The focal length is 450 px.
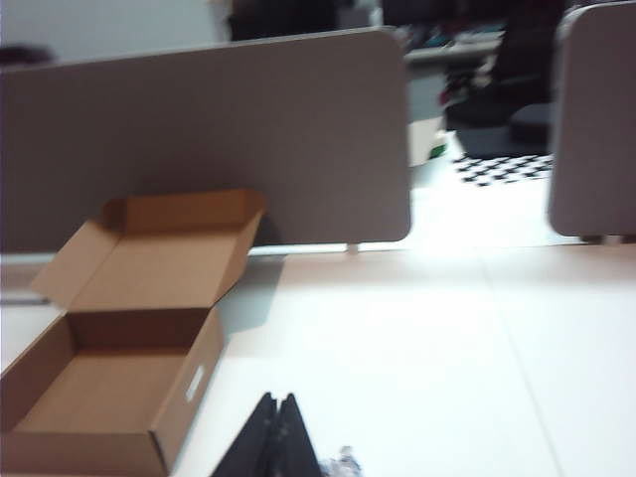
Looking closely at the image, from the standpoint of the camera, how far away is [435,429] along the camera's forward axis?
0.442 meters

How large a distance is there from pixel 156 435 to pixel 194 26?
109.43 inches

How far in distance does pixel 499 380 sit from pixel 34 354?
52.8 centimetres

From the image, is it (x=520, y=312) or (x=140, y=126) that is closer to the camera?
(x=520, y=312)

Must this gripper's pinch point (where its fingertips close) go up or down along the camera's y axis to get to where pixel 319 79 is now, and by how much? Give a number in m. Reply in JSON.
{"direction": "up", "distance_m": 0.254}

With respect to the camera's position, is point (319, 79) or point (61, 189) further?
point (61, 189)

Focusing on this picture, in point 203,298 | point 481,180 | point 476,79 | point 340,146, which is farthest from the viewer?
point 476,79

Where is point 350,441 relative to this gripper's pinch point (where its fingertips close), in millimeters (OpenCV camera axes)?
(35, 161, 343)

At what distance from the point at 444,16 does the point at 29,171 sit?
3160 millimetres

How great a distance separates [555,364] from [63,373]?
1.916ft

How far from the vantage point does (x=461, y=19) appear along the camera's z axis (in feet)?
10.542

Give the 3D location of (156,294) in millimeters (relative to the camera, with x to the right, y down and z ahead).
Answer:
(-219, 75, 593)

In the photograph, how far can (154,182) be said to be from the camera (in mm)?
740

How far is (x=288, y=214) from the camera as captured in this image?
0.739 meters

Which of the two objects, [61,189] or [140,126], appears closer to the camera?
[140,126]

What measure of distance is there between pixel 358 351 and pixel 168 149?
42.6 cm

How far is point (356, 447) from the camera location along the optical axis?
432mm

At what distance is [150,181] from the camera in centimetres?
73.9

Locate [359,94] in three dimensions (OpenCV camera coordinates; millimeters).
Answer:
(49, -198, 629)

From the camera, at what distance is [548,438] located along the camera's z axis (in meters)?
0.421

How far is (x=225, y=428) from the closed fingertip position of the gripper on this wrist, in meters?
0.415

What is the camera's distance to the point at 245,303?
66.5 centimetres

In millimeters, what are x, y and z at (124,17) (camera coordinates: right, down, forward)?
(-1158, -1279, 2642)

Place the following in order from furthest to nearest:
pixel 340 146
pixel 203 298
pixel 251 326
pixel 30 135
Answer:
pixel 30 135 → pixel 340 146 → pixel 251 326 → pixel 203 298

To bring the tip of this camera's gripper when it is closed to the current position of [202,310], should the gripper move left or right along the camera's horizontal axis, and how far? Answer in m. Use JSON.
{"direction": "left", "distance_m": 0.142}

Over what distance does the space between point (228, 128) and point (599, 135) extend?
0.529 metres

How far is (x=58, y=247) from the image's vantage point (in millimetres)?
837
